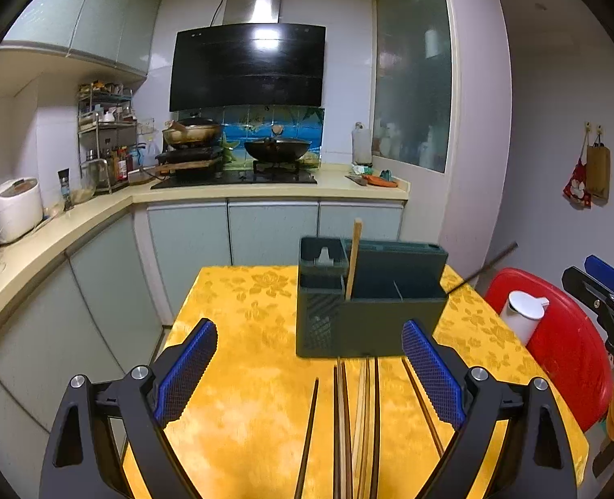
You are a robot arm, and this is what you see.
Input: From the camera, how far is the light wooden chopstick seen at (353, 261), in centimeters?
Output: approximately 26.9 cm
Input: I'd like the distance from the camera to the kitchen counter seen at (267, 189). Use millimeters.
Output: approximately 932 mm
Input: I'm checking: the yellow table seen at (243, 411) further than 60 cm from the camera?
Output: nope
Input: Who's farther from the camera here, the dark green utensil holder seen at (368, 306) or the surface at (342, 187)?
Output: the surface at (342, 187)
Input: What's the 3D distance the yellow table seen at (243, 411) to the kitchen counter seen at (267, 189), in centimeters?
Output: approximately 80.6 cm
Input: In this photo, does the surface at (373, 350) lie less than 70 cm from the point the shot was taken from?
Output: yep
